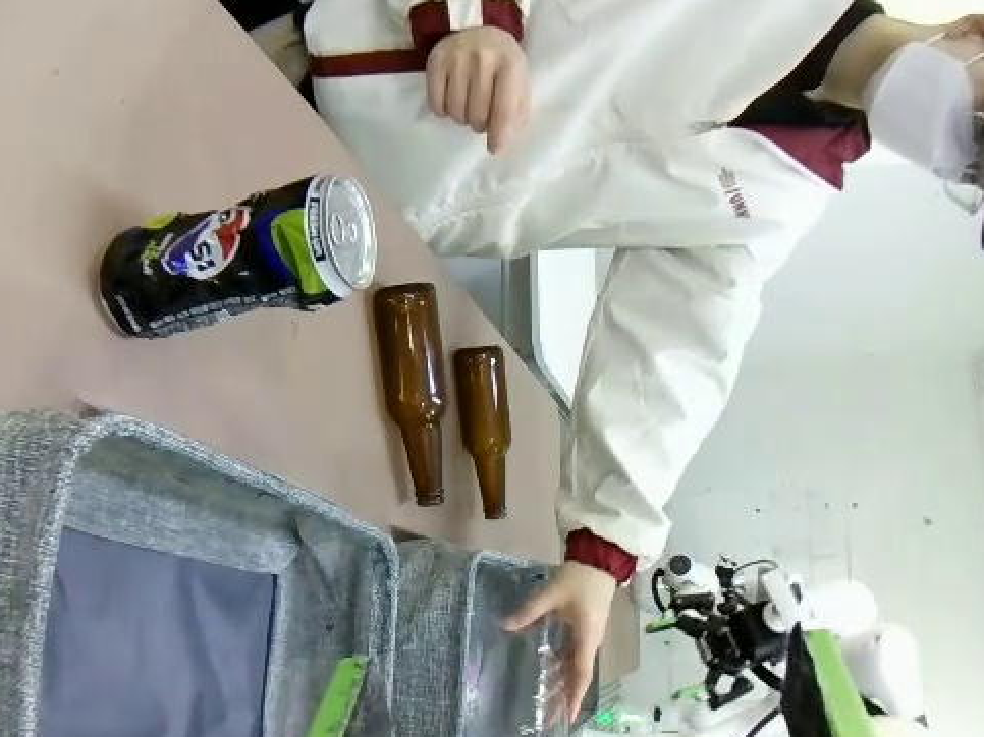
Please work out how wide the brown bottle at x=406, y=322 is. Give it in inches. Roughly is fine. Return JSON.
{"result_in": 2}

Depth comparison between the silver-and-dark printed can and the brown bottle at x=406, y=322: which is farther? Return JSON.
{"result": "brown bottle"}

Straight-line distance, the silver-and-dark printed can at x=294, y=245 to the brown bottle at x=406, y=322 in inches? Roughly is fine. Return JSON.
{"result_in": 12}

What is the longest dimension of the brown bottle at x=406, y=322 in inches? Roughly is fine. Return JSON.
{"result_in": 7}

